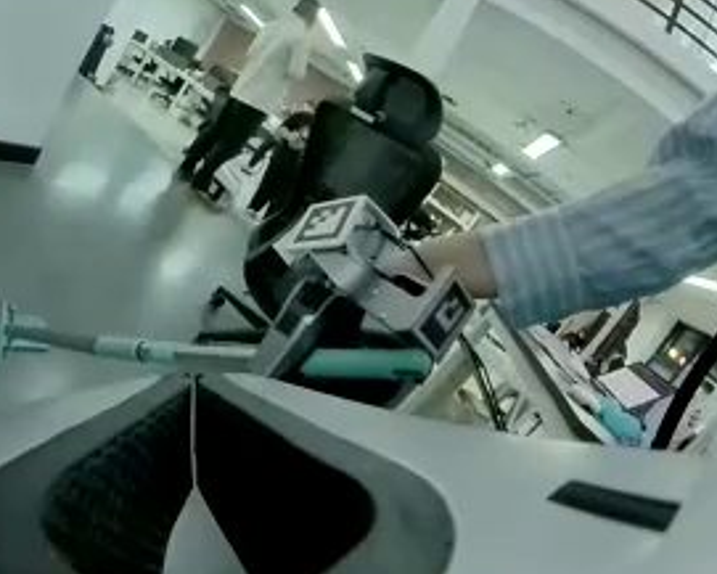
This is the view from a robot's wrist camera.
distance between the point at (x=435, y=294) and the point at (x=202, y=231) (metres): 2.35
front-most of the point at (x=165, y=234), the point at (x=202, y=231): point at (x=165, y=234)
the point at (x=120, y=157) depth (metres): 2.37
